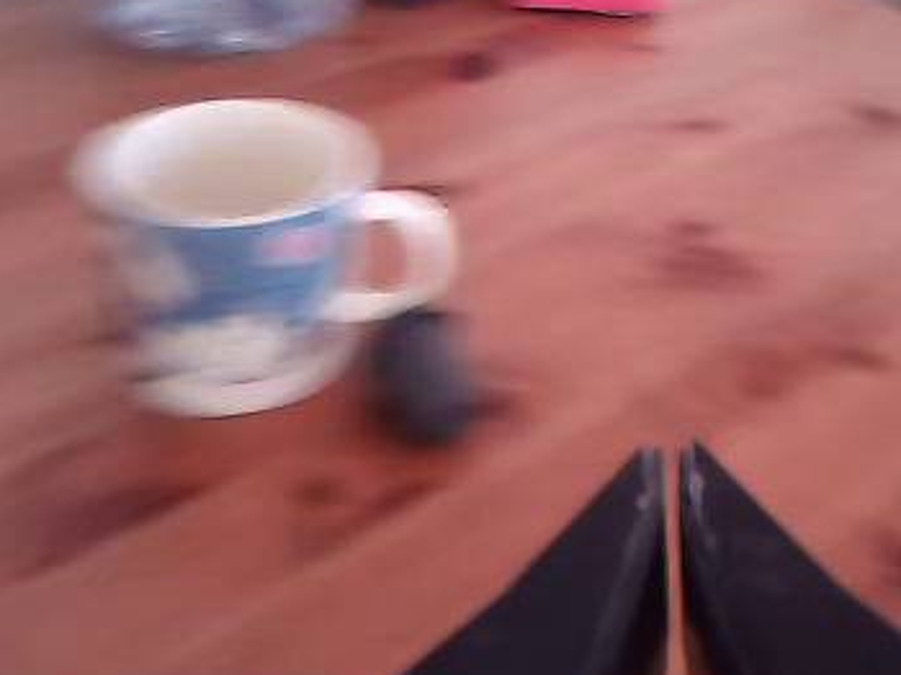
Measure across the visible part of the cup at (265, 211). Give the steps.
Physical span ≈ 10.5 cm
Endpoints: (233, 100), (316, 387)
Span in pixels = √((316 - 233)² + (387 - 100)²) = 299 px
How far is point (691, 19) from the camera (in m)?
0.715
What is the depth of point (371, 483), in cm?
36.5
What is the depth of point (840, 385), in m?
0.434
